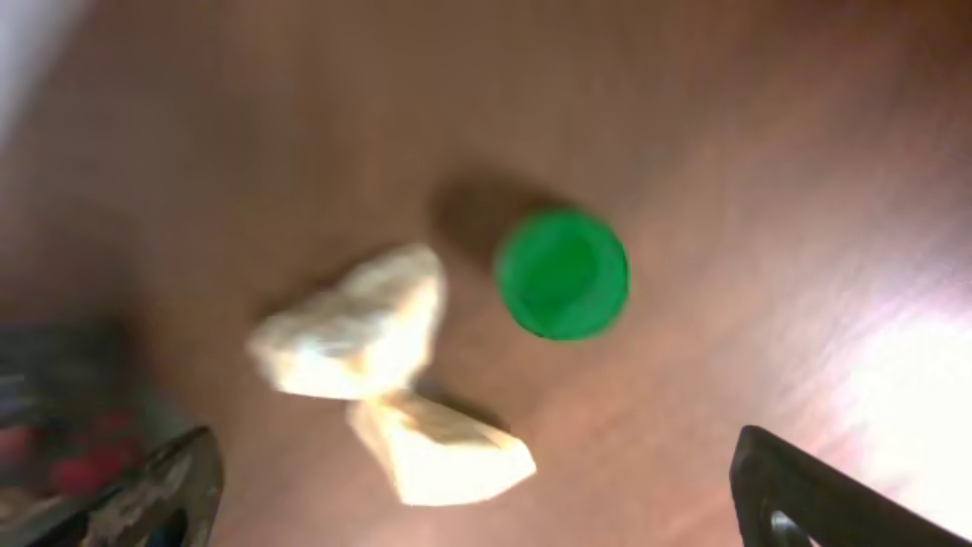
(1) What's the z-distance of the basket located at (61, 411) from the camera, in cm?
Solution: approx. 35.0 cm
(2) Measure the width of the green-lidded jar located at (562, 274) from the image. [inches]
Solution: approx. 2.6 in
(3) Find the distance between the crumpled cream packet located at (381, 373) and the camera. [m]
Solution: approx. 0.303 m
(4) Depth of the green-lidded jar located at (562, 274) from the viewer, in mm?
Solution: approx. 249 mm
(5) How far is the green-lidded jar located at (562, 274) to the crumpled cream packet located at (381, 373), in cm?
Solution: approx. 13.0 cm
